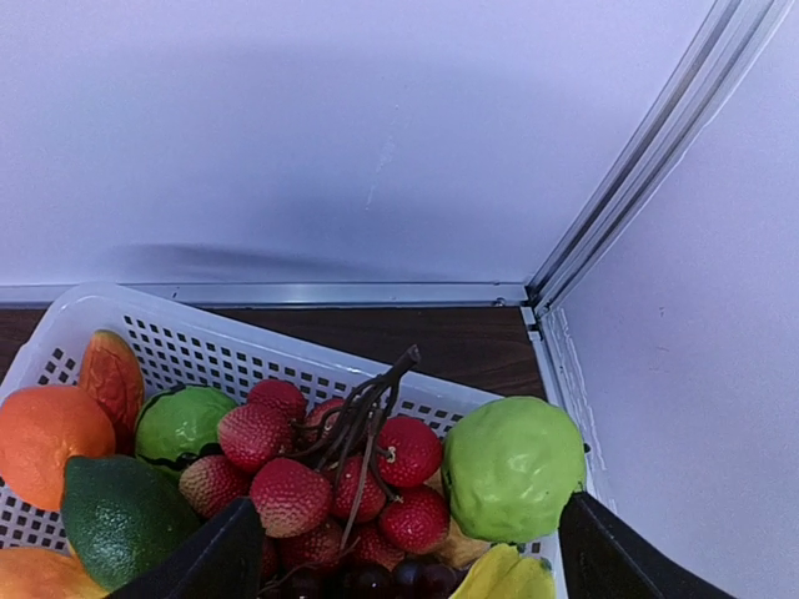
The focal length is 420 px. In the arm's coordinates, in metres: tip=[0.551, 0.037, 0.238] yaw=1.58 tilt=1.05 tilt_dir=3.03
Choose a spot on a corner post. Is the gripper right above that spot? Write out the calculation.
Corner post: at (626, 187)
Going straight down, the gripper lands at: (363, 543)
Gap right in the image ~ 0.202 m
Gap up in the image ~ 0.251 m
Image right, in the arm's axes = (cos(yaw), sin(yaw)) = (cos(1.58), sin(1.58)) = (-0.009, 1.000)
Image up, in the arm's axes = (-sin(yaw), cos(yaw)) = (-1.000, -0.009)
Move = gap right * image right + gap up * image up = 0.202 * (-0.009, 1.000) + 0.251 * (-1.000, -0.009) = (-0.253, 0.200) m
Goal = tip + move = (0.551, 0.037) + (-0.253, 0.200) = (0.298, 0.237) m
Distance to move = sqrt((-0.253)**2 + 0.200**2) = 0.323 m
Lined up (within 0.02 m)? 0.323 >= 0.02, so no
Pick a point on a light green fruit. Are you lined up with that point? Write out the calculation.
Light green fruit: at (512, 468)
Going straight down, the gripper lands at: (363, 543)
Gap right in the image ~ 0.060 m
Gap up in the image ~ 0.029 m
Image right, in the arm's axes = (cos(yaw), sin(yaw)) = (cos(1.58), sin(1.58)) = (-0.009, 1.000)
Image up, in the arm's axes = (-sin(yaw), cos(yaw)) = (-1.000, -0.009)
Move = gap right * image right + gap up * image up = 0.060 * (-0.009, 1.000) + 0.029 * (-1.000, -0.009) = (-0.030, 0.060) m
Goal = tip + move = (0.551, 0.037) + (-0.030, 0.060) = (0.521, 0.097) m
Distance to move = sqrt((-0.030)**2 + 0.060**2) = 0.067 m
Lined up (within 0.02 m)? 0.067 >= 0.02, so no
